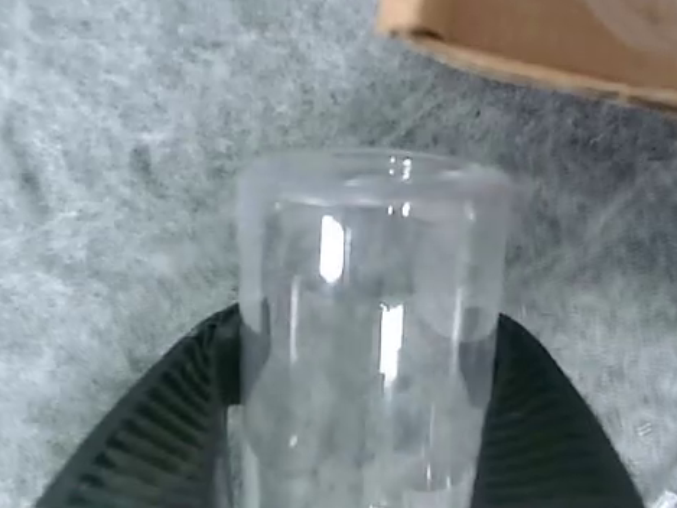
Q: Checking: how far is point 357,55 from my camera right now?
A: Seen from the camera, point 357,55 lies at a depth of 131 mm.
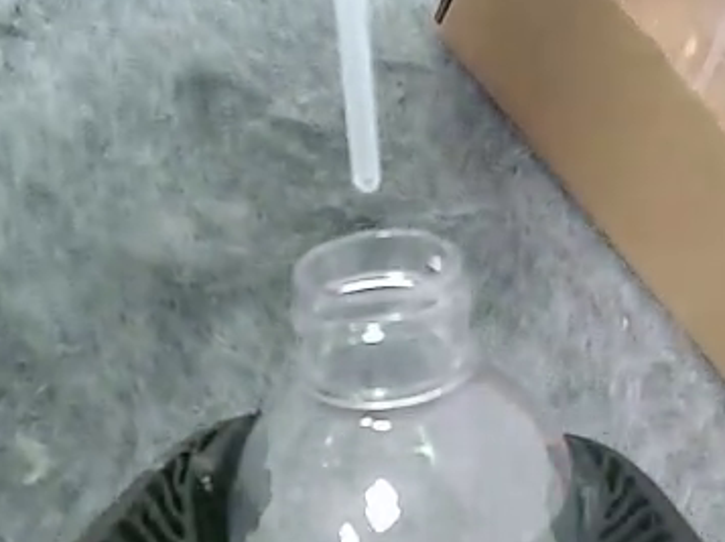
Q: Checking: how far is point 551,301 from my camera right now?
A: Seen from the camera, point 551,301 lies at a depth of 210 mm.
